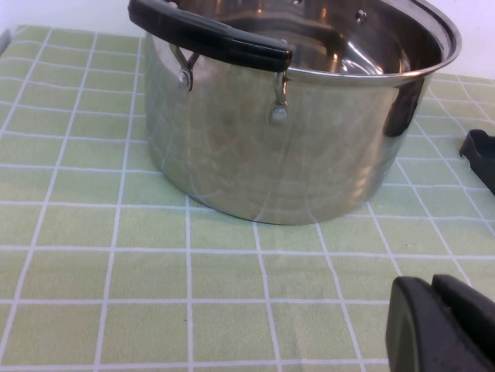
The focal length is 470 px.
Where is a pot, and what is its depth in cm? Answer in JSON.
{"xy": [295, 116], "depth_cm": 27.2}
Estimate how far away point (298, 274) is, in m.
0.316
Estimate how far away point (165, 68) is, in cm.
28.6
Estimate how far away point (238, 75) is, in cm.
25.1
